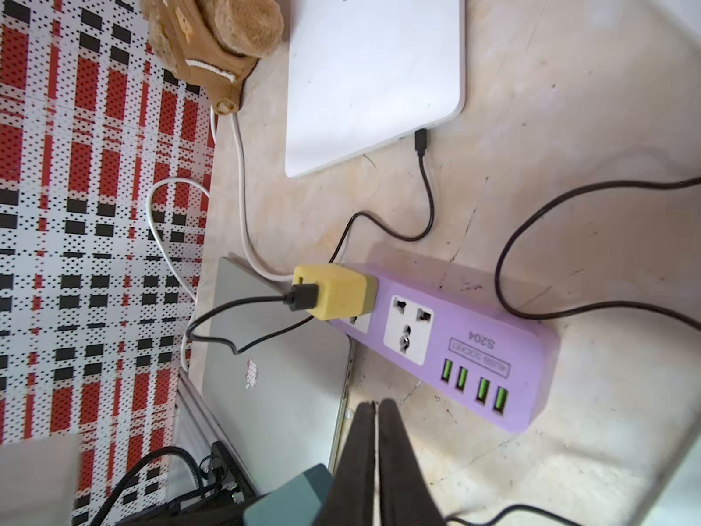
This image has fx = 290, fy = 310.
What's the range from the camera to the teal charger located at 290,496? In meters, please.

Around 0.155 m

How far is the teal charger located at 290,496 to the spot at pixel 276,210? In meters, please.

Around 0.288 m

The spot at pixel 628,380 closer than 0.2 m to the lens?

Yes

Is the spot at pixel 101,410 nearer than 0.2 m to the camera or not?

No

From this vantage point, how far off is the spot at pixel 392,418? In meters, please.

Around 0.087 m

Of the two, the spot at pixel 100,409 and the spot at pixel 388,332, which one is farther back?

The spot at pixel 100,409

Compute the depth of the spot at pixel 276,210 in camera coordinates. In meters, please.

Around 0.377 m

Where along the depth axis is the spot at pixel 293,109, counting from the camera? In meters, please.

Around 0.332 m

